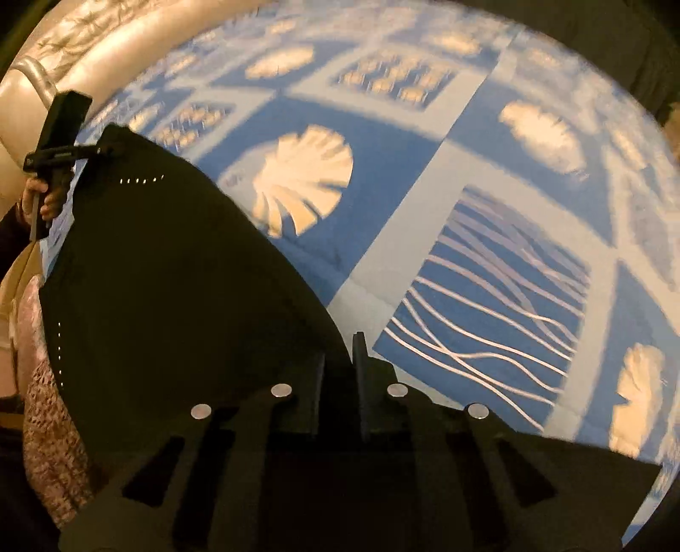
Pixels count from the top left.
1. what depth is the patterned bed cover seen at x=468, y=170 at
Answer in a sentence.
The z-distance from the camera to the patterned bed cover seen at x=468, y=170 is 21.4 cm.
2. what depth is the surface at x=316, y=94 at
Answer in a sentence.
The z-distance from the camera to the surface at x=316, y=94 is 28.4 cm.
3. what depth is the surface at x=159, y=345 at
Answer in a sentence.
The z-distance from the camera to the surface at x=159, y=345 is 14.4 cm.
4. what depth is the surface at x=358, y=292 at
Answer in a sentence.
The z-distance from the camera to the surface at x=358, y=292 is 18.3 cm.
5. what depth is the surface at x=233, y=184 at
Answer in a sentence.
The z-distance from the camera to the surface at x=233, y=184 is 23.6 cm.
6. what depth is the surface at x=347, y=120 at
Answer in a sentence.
The z-distance from the camera to the surface at x=347, y=120 is 25.5 cm.
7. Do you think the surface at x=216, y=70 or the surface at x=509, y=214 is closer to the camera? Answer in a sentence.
Of the surface at x=216, y=70 and the surface at x=509, y=214, the camera is closer to the surface at x=509, y=214.
